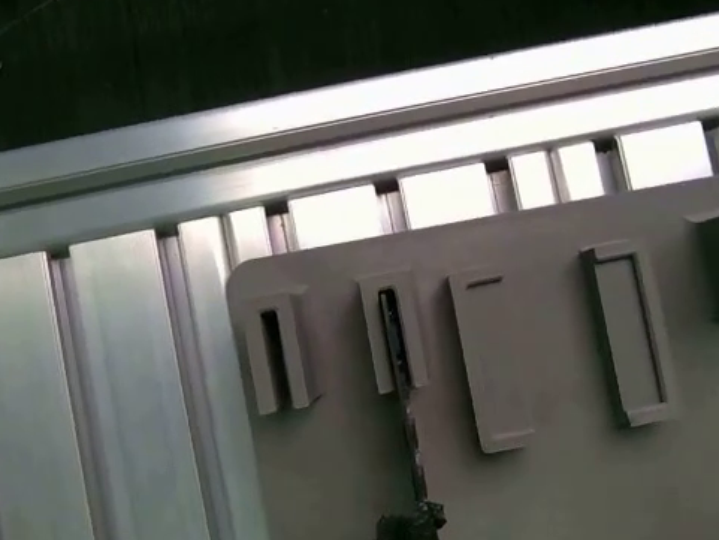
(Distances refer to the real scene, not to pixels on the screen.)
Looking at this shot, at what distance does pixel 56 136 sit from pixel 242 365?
1.016 meters

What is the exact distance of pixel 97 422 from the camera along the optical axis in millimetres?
204

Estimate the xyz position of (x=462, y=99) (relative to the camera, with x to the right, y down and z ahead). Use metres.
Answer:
(0.037, -0.060, 0.211)

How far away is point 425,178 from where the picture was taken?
0.209 m

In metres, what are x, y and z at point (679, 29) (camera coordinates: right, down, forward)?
(0.115, -0.086, 0.213)

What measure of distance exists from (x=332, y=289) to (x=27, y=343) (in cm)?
10.9

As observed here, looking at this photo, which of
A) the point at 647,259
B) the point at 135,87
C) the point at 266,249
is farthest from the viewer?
the point at 135,87

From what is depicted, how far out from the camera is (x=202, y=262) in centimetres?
20.8

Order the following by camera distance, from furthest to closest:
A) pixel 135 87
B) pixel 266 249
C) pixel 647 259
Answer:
pixel 135 87
pixel 266 249
pixel 647 259

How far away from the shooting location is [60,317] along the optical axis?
0.681 ft

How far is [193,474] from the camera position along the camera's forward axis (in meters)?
0.201

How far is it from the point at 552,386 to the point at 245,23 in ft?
3.356

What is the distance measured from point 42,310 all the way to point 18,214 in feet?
0.116

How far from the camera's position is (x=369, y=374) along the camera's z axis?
0.198 m

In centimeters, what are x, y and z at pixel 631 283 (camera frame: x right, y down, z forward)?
(8.8, 0.4, 18.9)

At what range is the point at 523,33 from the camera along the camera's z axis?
1.059 m

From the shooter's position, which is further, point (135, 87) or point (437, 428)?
point (135, 87)

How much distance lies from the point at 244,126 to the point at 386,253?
6.8 centimetres

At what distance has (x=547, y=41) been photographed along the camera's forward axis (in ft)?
3.469

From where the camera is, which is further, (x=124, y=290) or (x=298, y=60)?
(x=298, y=60)

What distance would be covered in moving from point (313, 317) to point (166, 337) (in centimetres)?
5.2

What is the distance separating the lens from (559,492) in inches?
7.61

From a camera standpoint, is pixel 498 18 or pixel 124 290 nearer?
pixel 124 290
